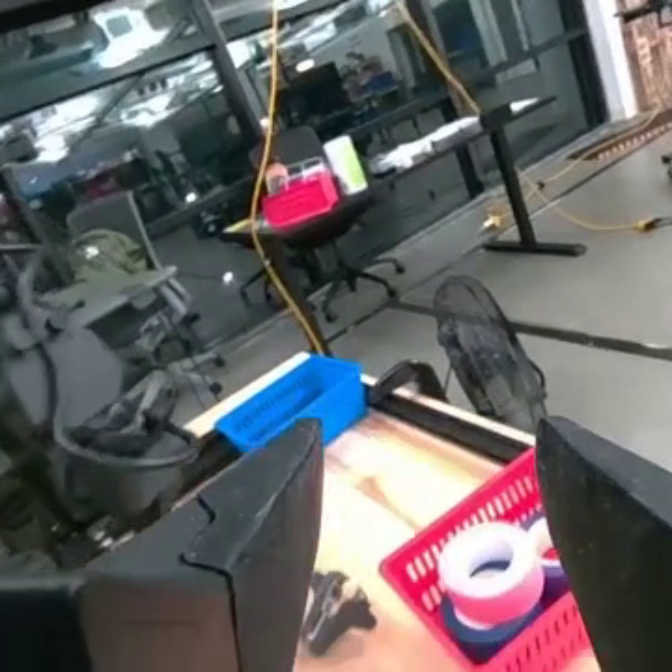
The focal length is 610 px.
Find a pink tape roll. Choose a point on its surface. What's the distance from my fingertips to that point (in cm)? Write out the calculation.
Where the fingertips would meet: pixel (436, 441), depth ≈ 10.9 cm
Pink tape roll: pixel (495, 596), depth ≈ 34.0 cm
Ahead = object depth - fingertip depth = 34.0 - 10.9 = 23.1 cm
Right of the fingertips ≈ 5.6 cm
Down from the fingertips ≈ 12.7 cm
Total distance = √(ahead² + right² + down²) = √(23.1² + 5.6² + 12.7²) = 26.9 cm
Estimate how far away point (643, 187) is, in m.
3.751
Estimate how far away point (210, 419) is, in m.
0.855
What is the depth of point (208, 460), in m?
0.718
